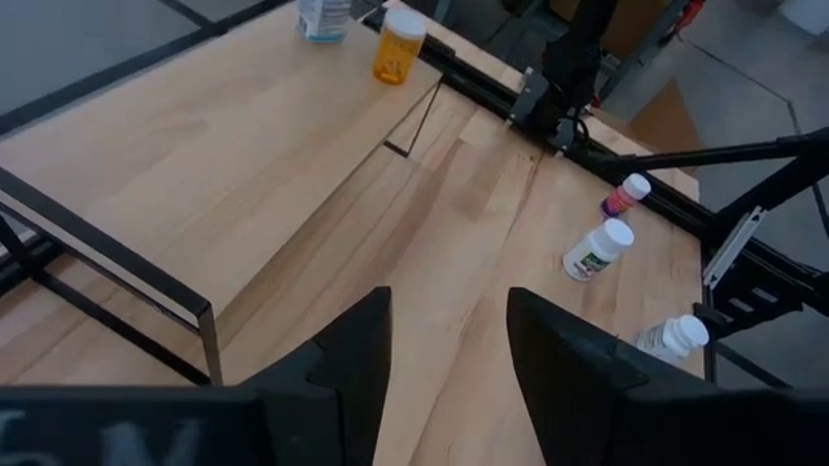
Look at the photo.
> How far must I translate sideways so my jaws align with the white cap located at (x=404, y=21)? Measure in m.
left by 0.024
> My camera shows the white cap located at (x=404, y=21); should I move up or down in this frame to point straight at it?
up
> Camera-to-white cap located at (x=404, y=21) range? Measure in m. Digits only.
0.425
